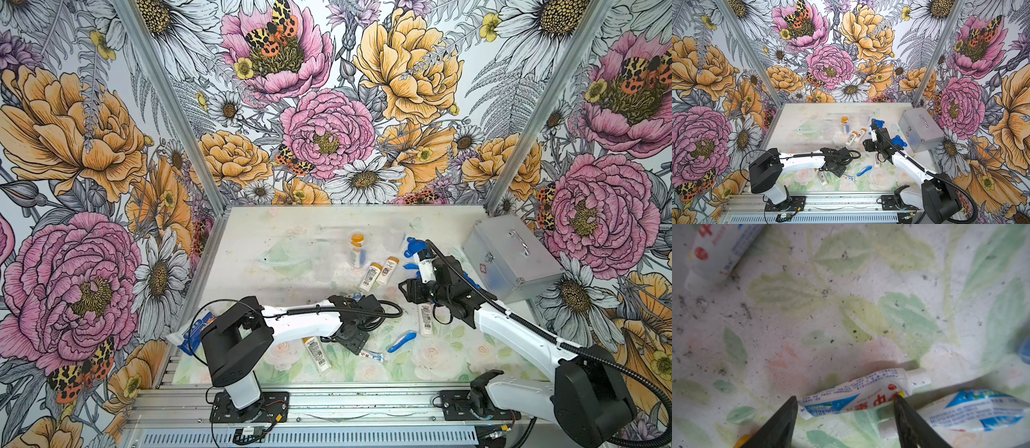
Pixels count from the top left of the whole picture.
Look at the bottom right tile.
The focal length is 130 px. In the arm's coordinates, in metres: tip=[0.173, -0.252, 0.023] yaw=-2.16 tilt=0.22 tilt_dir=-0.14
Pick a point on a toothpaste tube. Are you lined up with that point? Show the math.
Toothpaste tube: at (856, 394)
Where the gripper would land: (847, 403)
Offset right in the image ≈ 0.007 m
Offset up in the image ≈ 0.008 m
Image right, in the arm's axes = (cos(yaw), sin(yaw)) = (cos(-2.16), sin(-2.16)) = (-0.556, -0.831)
Image up, in the arm's axes = (-sin(yaw), cos(yaw)) = (0.831, -0.556)
Move = offset right * image right + offset up * image up = 0.007 * (-0.556, -0.831) + 0.008 * (0.831, -0.556) = (0.003, -0.010) m
New position = tip + move = (0.173, -0.252) + (0.003, -0.010) = (0.176, -0.262) m
Distance to move = sqrt(0.003^2 + (-0.010)^2) = 0.010 m
Lined up (within 0.02 m)? 0.010 < 0.02, so yes
